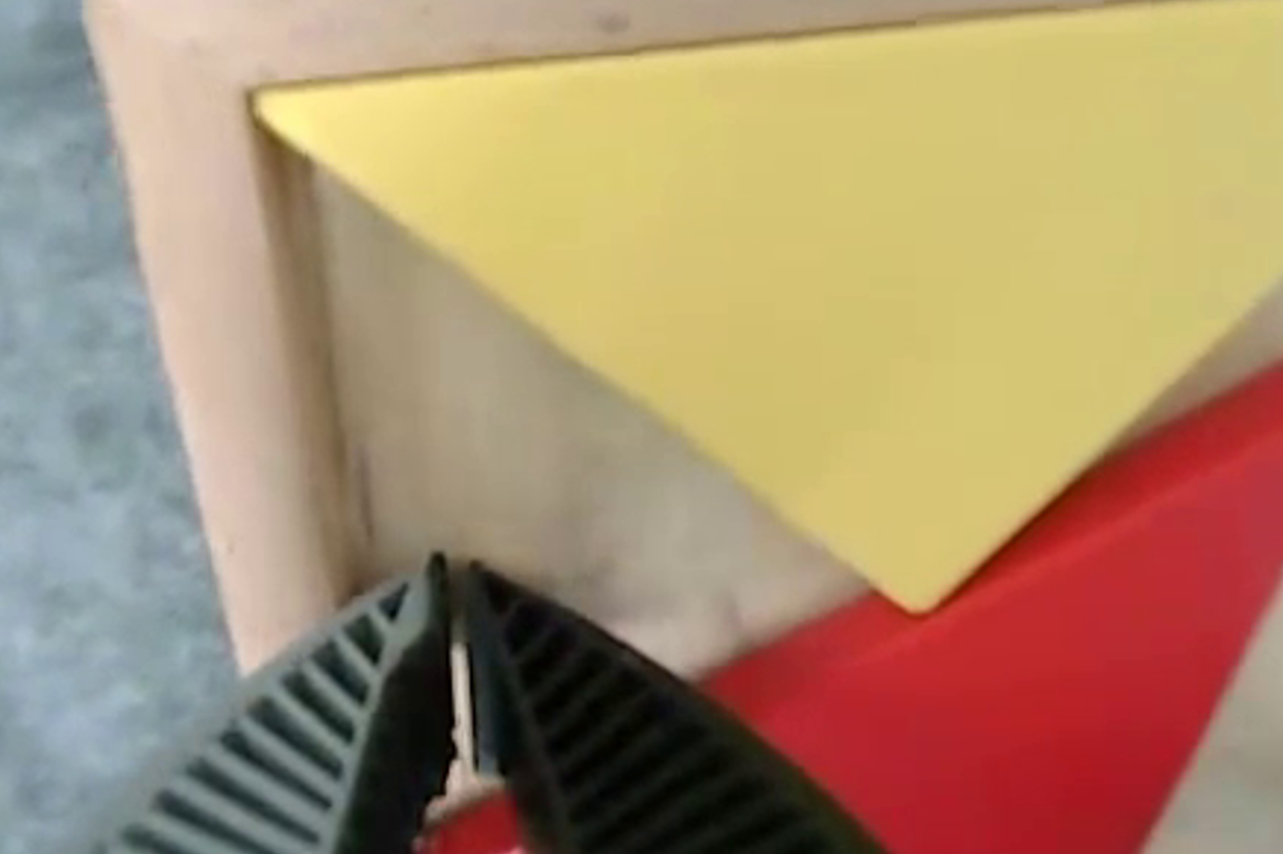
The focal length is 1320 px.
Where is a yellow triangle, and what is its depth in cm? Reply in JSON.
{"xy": [896, 268], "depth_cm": 10.0}
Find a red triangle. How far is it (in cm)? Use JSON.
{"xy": [1008, 738], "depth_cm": 11.9}
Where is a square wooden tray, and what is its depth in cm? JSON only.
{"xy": [336, 359], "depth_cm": 11.0}
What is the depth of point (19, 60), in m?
0.100
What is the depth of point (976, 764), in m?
0.120
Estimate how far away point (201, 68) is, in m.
0.093
